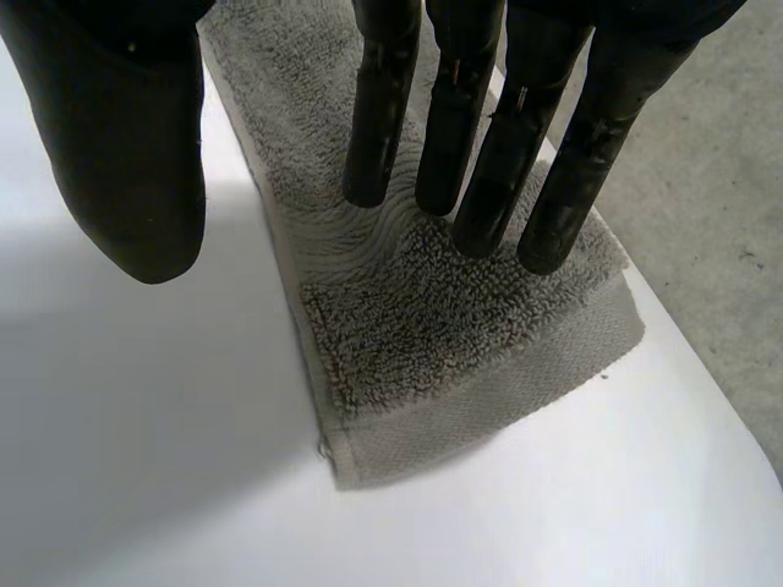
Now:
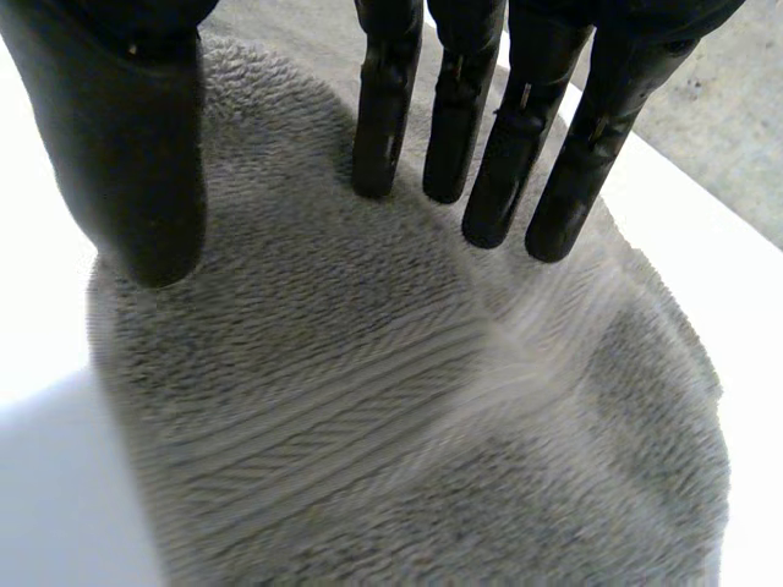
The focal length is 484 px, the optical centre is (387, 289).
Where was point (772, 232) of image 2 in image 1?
[654, 281]
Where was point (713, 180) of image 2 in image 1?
[619, 223]
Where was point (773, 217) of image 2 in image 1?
[658, 267]
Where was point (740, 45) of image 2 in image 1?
[663, 112]
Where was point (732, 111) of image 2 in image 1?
[645, 166]
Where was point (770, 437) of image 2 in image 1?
[582, 418]
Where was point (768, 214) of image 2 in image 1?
[655, 264]
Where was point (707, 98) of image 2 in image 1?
[629, 150]
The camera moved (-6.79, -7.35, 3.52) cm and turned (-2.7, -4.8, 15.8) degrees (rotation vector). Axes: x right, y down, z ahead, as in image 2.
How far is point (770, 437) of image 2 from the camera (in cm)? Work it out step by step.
In image 1: (582, 418)
Lens distortion: small
Corrected for the turn = (582, 418) rotated by (2.7, 4.8, -15.8) degrees = (654, 334)
Disparity in x = 654 - 770 = -116 px
Pixels from centre = 654 - 387 = 267 px
Depth = (focal length · move right - pixels from centre · move ahead) / disparity = (484 · (-6.79) - 267 · 3.52) / (-116) = (-3286.36 - 939.84) / (-116) = -4226.2 / (-116) = 36.4 cm
